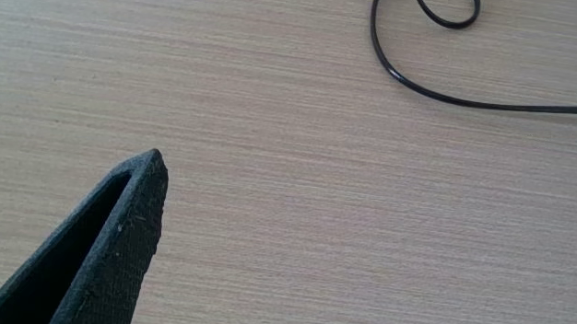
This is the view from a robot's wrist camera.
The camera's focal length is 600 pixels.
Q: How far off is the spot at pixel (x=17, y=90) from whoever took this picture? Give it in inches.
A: 13.6 inches or so.
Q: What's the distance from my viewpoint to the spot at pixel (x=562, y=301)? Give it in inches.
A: About 11.2 inches.
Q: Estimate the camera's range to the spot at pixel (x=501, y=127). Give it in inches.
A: It's 13.5 inches away.
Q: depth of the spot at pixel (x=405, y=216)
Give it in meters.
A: Its depth is about 0.308 meters.
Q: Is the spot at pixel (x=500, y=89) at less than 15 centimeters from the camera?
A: no
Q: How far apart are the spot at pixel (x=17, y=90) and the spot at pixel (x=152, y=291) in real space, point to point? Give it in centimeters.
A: Just about 14.5 centimeters.
